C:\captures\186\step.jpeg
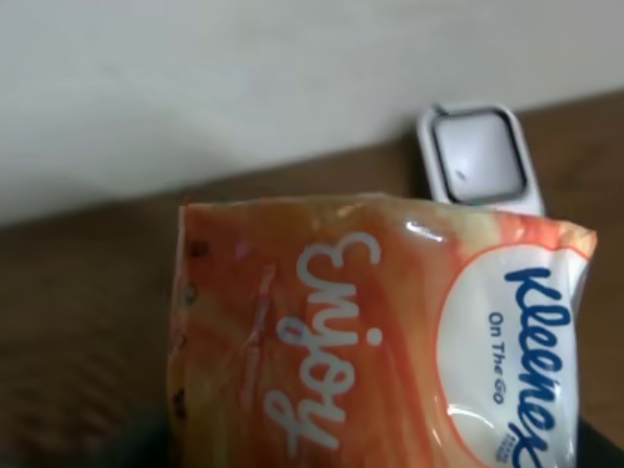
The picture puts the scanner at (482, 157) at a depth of 45 cm.
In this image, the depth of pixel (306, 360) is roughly 7 cm.
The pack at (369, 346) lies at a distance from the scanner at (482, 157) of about 42 cm.
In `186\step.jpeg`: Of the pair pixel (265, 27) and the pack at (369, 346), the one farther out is pixel (265, 27).
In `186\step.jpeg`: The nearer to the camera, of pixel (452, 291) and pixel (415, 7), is pixel (452, 291).
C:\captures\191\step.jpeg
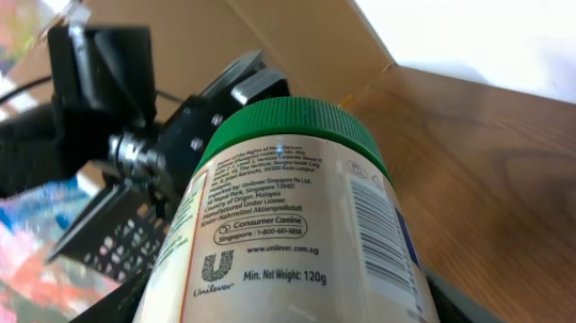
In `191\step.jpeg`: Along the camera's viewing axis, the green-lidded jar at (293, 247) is 6 cm out.
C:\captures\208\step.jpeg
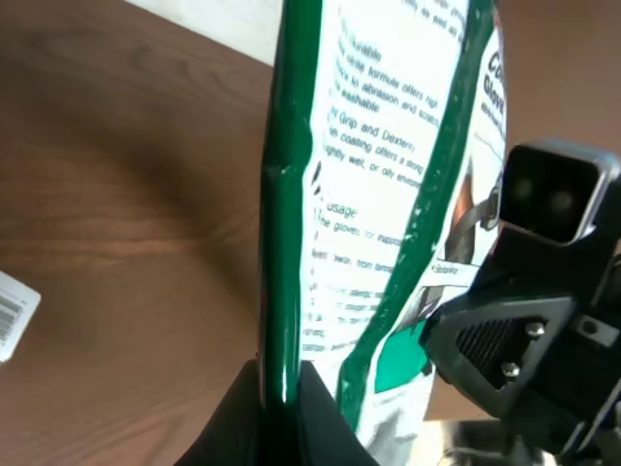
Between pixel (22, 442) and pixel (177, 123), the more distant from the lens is pixel (177, 123).
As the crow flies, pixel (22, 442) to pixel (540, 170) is 40 cm.
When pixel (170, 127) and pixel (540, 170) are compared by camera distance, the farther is pixel (170, 127).
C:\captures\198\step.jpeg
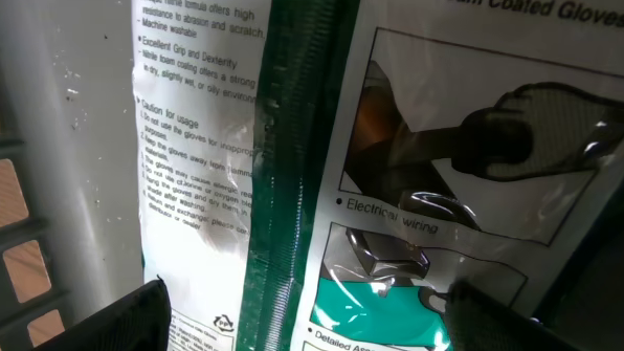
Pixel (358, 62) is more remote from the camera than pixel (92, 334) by 2 cm.
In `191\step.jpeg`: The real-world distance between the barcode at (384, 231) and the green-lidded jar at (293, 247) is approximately 2 cm.
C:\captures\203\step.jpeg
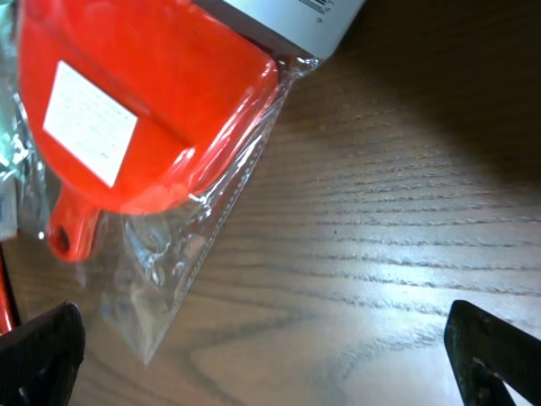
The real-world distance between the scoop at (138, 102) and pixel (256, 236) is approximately 9 cm.
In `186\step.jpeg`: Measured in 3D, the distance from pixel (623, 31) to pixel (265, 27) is 36 cm.
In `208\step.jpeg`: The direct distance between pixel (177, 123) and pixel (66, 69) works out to 16 cm.
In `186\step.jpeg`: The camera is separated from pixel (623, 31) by 45 cm.
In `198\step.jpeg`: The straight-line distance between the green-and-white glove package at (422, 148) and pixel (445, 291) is 4 cm.
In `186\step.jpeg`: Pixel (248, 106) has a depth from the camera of 43 cm.
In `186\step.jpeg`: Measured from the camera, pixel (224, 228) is 8 cm away.
